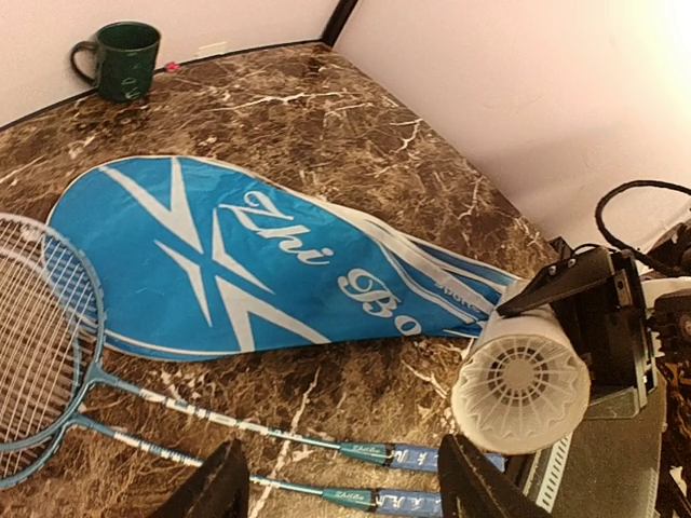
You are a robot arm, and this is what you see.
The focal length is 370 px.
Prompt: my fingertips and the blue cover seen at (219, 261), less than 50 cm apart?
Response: yes

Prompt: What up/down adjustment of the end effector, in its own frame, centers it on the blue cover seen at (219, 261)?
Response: 5.3 cm down

